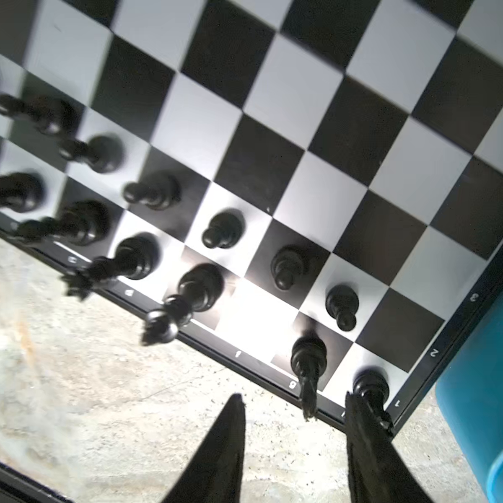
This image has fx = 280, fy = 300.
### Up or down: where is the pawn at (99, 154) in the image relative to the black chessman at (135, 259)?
up

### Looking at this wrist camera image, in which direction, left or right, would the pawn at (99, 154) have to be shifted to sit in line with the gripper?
right

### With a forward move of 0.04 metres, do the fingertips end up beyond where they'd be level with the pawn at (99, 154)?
no

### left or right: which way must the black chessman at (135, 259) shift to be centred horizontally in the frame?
right

